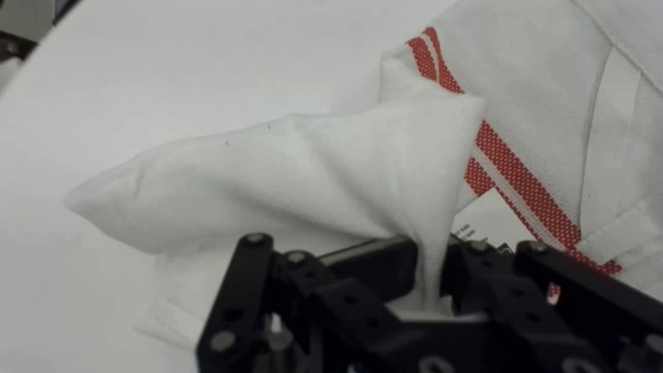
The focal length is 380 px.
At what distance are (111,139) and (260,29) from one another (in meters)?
0.137

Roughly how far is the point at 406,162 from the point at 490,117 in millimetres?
81

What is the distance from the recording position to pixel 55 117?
0.958ft

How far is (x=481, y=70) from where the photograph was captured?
0.198 m

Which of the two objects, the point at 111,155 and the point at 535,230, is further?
the point at 111,155

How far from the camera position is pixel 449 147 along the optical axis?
0.137m

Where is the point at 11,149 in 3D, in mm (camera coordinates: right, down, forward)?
(-260, -31, 307)

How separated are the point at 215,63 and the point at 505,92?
0.177m

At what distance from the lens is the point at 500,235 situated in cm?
19.1

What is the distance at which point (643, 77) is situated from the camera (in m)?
0.176

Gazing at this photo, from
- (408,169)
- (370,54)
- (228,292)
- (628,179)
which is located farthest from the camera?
(370,54)

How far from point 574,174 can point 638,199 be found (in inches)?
1.06

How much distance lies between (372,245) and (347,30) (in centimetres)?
14.3

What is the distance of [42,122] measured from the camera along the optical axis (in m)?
0.296

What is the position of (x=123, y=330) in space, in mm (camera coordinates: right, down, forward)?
(-149, 100, 268)

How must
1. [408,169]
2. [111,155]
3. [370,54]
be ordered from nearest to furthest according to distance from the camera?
[408,169] < [370,54] < [111,155]

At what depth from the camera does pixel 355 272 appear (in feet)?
0.414

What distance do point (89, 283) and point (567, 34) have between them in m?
0.340

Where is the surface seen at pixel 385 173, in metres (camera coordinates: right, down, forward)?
(0.019, -0.006, 0.141)

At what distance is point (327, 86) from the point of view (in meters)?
0.225

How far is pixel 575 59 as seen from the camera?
0.185m

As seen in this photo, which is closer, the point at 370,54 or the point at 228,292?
the point at 228,292

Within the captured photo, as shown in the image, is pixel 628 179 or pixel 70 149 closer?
pixel 628 179
